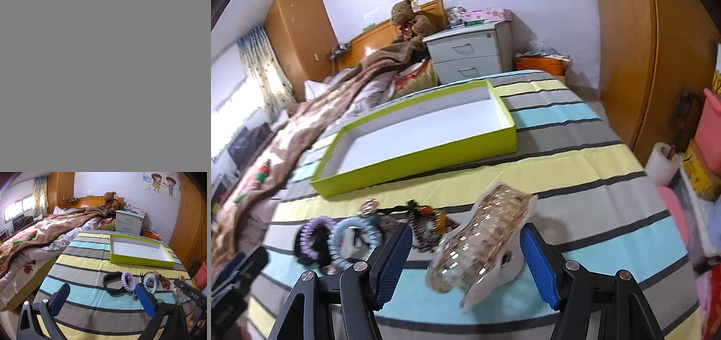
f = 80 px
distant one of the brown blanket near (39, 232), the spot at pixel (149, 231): the spot at pixel (149, 231)
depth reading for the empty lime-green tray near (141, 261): 23.2 cm
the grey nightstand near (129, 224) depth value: 96.6 cm
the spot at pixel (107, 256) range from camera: 27.1 cm
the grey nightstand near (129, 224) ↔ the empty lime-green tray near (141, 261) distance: 92.9 cm
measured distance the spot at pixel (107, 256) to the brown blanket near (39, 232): 71.8 cm
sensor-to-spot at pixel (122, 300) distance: 15.7 cm
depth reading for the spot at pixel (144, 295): 8.2 cm
